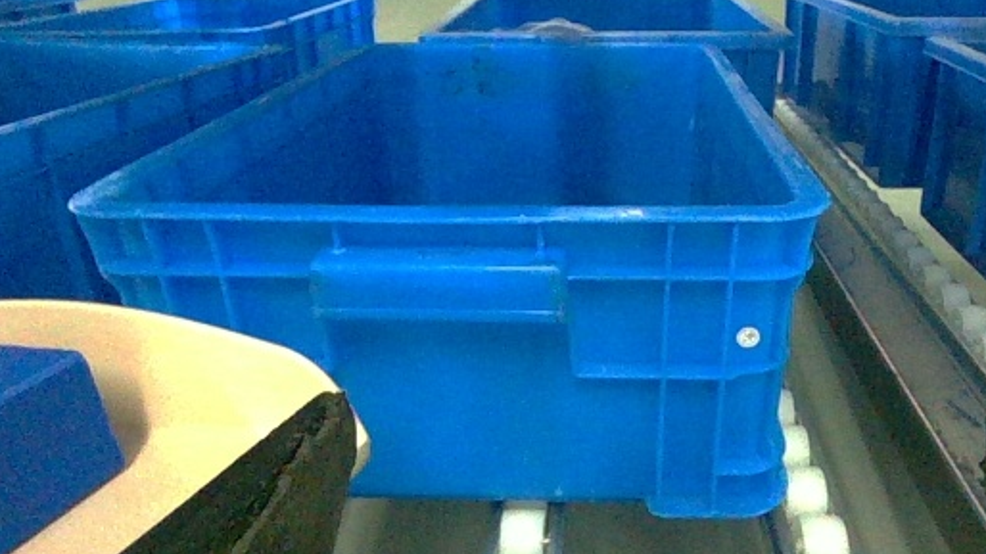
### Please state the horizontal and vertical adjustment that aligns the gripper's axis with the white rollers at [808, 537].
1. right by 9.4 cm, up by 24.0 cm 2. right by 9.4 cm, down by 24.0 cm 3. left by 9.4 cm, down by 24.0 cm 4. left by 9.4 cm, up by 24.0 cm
2

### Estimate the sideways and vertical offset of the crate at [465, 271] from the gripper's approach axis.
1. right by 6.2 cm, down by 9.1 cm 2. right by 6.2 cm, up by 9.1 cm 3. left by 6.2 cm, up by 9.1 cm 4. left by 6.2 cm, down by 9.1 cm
4

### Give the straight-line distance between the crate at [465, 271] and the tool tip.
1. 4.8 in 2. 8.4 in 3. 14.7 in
2

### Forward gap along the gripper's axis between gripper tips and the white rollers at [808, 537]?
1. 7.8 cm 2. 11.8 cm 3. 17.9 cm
3

